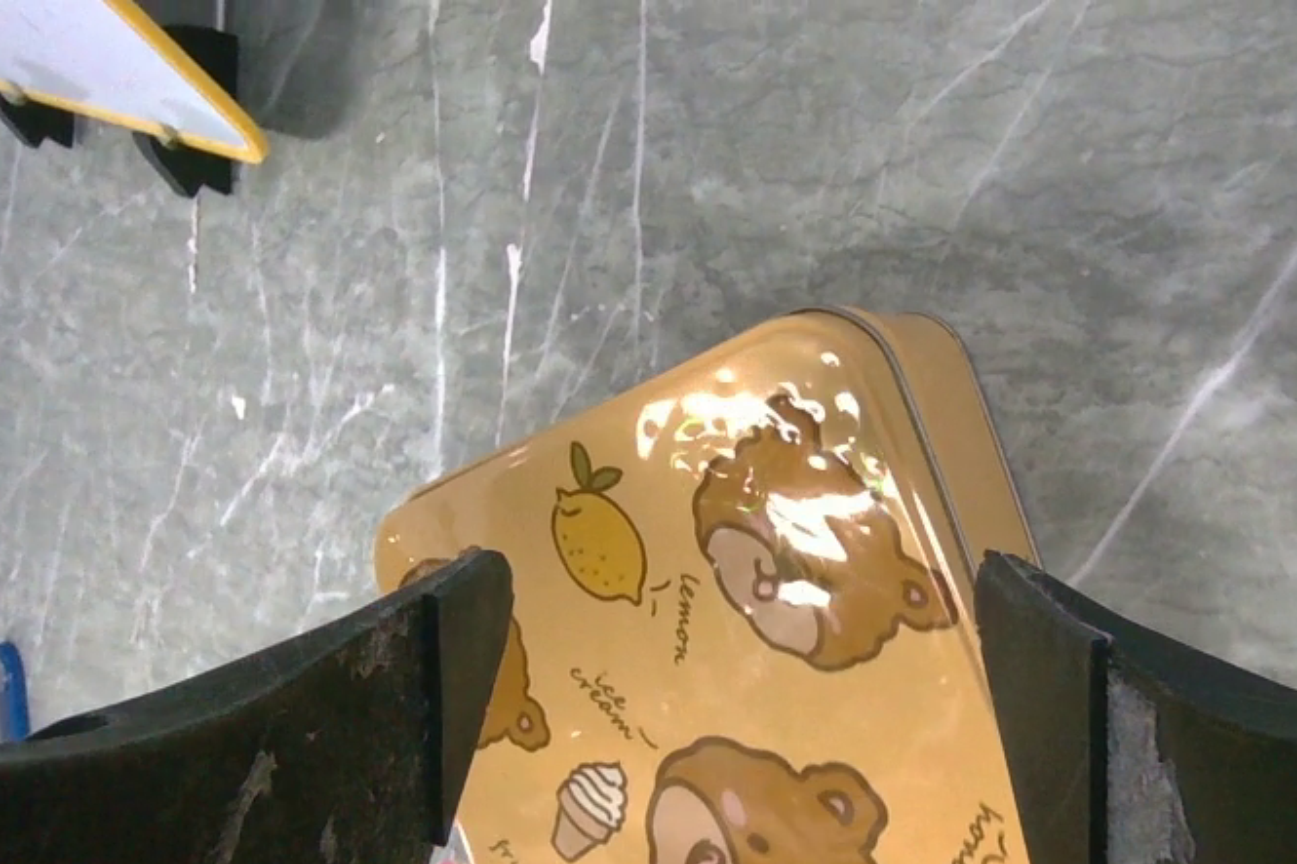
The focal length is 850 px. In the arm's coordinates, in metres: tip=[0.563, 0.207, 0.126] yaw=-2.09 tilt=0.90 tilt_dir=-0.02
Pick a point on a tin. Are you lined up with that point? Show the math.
Tin: at (738, 779)
Where the gripper would land if lowered vertically: (843, 534)
Error right in the picture ≈ -0.031 m
Error up in the picture ≈ -0.066 m
Picture right, in the arm's axes = (cos(yaw), sin(yaw)) = (cos(-2.09), sin(-2.09)) = (-0.496, -0.868)
Picture up, in the arm's axes = (-sin(yaw), cos(yaw)) = (0.868, -0.496)
Move = error right * picture right + error up * picture up = -0.031 * (-0.496, -0.868) + (-0.066) * (0.868, -0.496) = (-0.042, 0.060) m
Goal = tip + move = (0.563, 0.207) + (-0.042, 0.060) = (0.521, 0.267) m
Distance to move = sqrt((-0.042)^2 + 0.060^2) = 0.073 m
Lined up (within 0.02 m)? 0.073 >= 0.02, so no
